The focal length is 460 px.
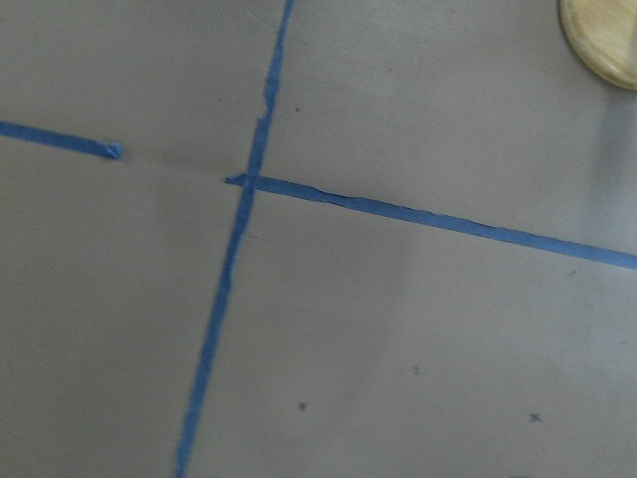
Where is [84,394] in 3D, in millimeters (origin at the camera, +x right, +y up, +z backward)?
(-158, -105, -307)

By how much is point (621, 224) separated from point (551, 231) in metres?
0.055

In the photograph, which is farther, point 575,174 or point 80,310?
point 575,174

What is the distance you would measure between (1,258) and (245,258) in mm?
162

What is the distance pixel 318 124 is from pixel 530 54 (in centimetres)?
16.9

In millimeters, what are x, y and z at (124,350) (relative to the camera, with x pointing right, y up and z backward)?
(-132, -76, -311)

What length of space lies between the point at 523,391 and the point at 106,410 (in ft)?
0.949

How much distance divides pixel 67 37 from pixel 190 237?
164 mm

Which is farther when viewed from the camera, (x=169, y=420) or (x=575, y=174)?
(x=575, y=174)

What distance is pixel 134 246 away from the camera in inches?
12.39

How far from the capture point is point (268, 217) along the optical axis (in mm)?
322

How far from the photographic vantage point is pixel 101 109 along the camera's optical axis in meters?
0.318

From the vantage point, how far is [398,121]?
333 mm

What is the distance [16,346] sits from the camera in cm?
30.6

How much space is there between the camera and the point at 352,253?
1.068 feet

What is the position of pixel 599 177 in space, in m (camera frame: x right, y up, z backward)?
(0.208, 0.044, -0.342)

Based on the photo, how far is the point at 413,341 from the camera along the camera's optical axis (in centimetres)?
32.6

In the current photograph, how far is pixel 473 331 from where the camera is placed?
32.9 centimetres

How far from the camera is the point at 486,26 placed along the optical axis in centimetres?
34.1

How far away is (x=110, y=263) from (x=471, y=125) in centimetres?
27.2
